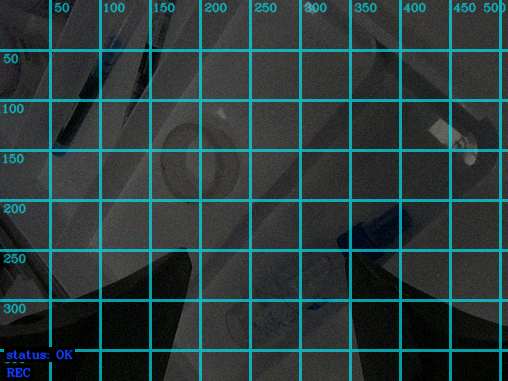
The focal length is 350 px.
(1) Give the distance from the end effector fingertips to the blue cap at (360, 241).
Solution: 5.8 cm
